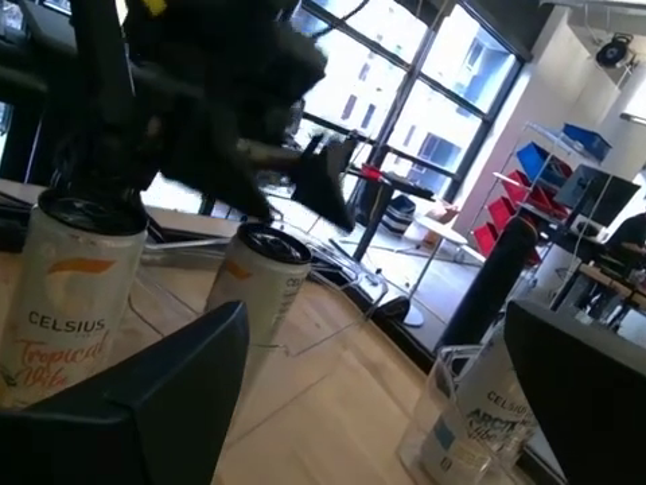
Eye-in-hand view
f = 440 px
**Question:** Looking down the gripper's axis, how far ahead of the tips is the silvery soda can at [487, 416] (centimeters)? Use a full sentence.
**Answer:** Ignoring sideways offset, the silvery soda can at [487, 416] is ahead of the fingertips along the tool axis by 18.8 centimeters.

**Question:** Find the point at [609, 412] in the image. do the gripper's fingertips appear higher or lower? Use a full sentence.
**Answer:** The gripper's fingertips are higher in the image.

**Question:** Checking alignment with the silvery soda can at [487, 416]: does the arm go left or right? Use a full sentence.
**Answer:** In the photo, the silvery soda can at [487, 416] is found to the right of the gripper.

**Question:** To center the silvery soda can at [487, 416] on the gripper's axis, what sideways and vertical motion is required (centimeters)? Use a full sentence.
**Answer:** The gripper should go 10.9 centimeters to the right and 20.3 centimeters down.

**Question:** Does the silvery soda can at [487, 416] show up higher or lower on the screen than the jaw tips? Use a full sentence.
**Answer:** In the 2D image, the silvery soda can at [487, 416] appears lower than the jaw tips.

